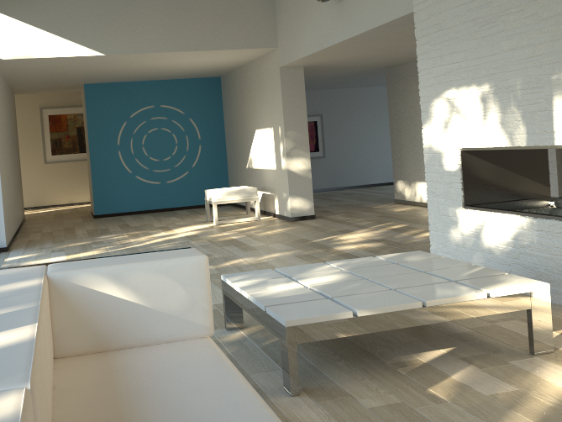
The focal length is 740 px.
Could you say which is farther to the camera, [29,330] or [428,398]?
[428,398]

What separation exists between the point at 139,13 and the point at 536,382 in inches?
276

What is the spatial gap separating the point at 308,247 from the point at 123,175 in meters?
5.91

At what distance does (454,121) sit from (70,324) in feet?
11.0

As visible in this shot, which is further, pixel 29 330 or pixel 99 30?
pixel 99 30

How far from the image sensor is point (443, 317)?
3.21 meters

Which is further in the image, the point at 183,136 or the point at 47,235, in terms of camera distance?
the point at 183,136

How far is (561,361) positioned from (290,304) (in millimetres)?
1168

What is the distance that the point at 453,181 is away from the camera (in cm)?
516

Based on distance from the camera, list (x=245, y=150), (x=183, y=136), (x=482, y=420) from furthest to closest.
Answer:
(x=183, y=136)
(x=245, y=150)
(x=482, y=420)

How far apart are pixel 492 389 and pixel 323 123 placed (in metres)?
11.6

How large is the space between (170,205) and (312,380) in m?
9.48

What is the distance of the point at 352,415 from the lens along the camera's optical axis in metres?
2.79

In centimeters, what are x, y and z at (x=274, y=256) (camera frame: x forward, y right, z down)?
(669, -6, 41)

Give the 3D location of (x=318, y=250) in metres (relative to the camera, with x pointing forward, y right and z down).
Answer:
(6.89, 0.35, 0.36)

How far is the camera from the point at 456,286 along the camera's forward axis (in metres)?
3.43

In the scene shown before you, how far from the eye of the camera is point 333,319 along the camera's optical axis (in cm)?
306

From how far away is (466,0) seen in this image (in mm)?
4740

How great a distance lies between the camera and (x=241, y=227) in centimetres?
923

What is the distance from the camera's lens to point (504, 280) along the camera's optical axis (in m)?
3.48

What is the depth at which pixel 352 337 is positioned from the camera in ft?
12.6

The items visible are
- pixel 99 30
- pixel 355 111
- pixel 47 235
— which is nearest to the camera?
pixel 99 30

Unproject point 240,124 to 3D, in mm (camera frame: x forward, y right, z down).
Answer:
(11514, -628, -1340)
